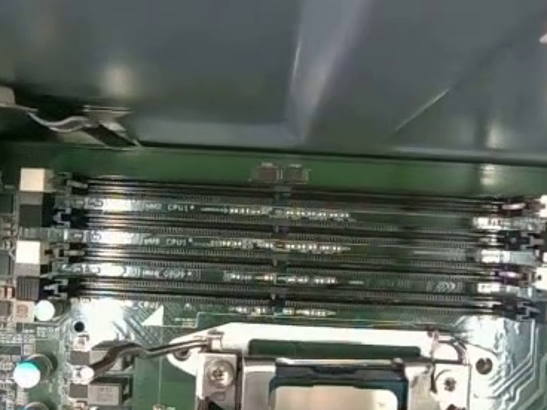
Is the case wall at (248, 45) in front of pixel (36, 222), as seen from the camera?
yes

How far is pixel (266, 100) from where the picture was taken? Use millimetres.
140 millimetres

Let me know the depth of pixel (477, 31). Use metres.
0.083 metres

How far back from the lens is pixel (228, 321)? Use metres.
0.182 metres

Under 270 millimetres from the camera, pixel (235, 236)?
yes

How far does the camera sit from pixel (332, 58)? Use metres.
0.102 metres

